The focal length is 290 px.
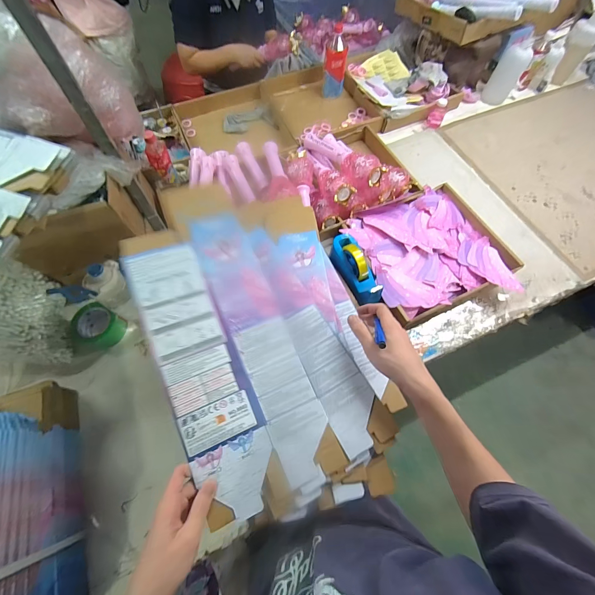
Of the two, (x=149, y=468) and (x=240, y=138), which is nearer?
(x=149, y=468)

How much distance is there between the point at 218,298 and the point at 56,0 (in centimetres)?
199.0

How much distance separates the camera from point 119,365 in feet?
2.365

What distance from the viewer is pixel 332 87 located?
1.183m

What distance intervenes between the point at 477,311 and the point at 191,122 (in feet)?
4.039

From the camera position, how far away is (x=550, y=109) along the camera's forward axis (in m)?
1.223

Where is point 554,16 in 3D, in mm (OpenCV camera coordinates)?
(1076, -1180, 1215)

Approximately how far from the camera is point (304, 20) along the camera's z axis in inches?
79.00

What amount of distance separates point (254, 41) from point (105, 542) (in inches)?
72.61

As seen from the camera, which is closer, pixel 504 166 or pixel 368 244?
pixel 368 244

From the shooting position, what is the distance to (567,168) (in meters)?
1.082

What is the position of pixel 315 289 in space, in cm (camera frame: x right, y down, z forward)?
(3.2, -1.4, 51.5)

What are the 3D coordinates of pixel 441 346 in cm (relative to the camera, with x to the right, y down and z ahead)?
(37.8, 12.9, 76.0)

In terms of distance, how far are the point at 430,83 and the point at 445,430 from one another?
1.278m

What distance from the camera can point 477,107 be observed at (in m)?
1.251

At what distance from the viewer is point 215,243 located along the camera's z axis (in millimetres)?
475

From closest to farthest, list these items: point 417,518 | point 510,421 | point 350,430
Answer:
point 350,430 < point 417,518 < point 510,421

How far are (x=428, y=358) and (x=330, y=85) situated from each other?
3.691 feet

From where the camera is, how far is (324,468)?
1.269 feet

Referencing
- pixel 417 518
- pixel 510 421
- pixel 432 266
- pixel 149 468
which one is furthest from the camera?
pixel 510 421

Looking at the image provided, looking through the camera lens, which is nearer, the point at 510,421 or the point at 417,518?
the point at 417,518

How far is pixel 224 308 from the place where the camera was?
44.4 cm

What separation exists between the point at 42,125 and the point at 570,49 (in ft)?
6.248
